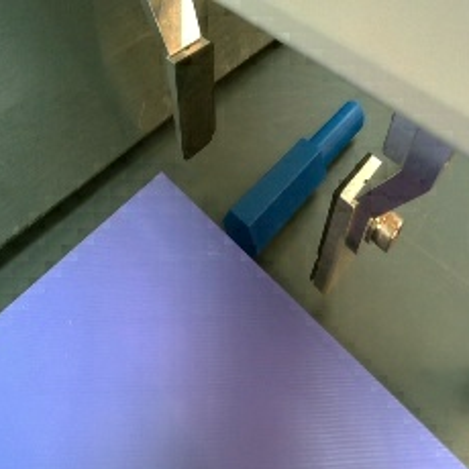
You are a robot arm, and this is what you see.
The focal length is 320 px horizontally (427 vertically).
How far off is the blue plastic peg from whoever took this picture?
14.4 centimetres
